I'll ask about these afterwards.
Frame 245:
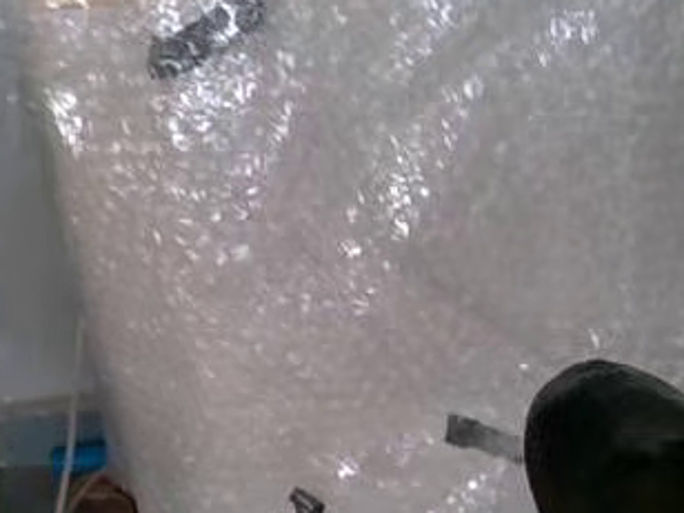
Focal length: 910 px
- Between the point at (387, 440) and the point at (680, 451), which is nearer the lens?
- the point at (680, 451)
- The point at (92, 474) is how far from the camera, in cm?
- 108.9 centimeters
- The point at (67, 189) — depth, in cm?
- 40.6 centimeters
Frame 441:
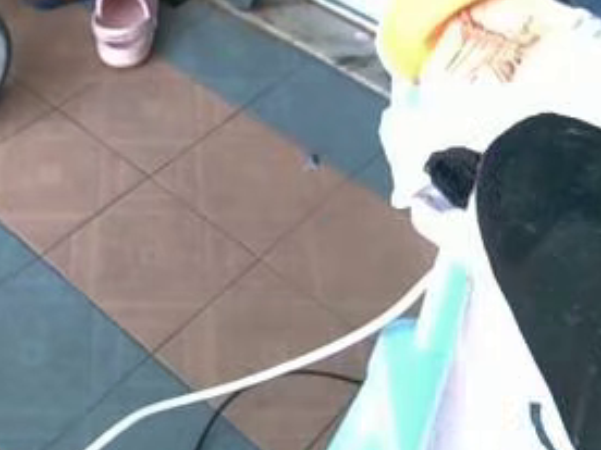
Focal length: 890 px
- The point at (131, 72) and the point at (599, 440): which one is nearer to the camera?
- the point at (599, 440)
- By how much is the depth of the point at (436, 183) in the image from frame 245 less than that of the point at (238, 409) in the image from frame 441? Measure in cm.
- 58.8 centimeters
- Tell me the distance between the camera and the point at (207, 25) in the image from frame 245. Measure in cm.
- 36.9 centimeters
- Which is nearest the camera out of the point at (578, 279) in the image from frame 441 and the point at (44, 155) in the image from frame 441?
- the point at (578, 279) in the image from frame 441
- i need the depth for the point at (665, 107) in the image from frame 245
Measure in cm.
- 39.9 centimeters
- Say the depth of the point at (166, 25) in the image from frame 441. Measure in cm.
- 134.8 centimeters
